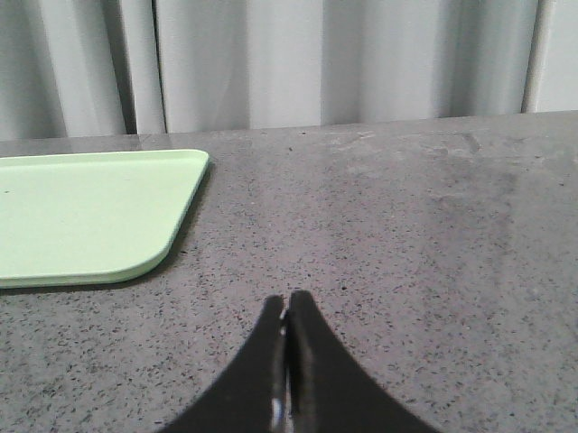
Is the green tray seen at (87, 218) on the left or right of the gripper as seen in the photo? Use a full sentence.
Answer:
To bring the tool in line with the green tray seen at (87, 218), nudge it left.
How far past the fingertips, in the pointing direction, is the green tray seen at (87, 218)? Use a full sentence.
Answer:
Only counting the approach direction, the green tray seen at (87, 218) is forward of the fingertip plane by 26.0cm.
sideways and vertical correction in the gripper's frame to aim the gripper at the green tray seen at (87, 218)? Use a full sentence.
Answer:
The sideways and vertical offset from the gripper's axis to the green tray seen at (87, 218) is 17.7cm left and 7.5cm down.
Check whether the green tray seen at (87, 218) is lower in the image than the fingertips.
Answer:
No.
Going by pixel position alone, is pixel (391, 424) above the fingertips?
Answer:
No.
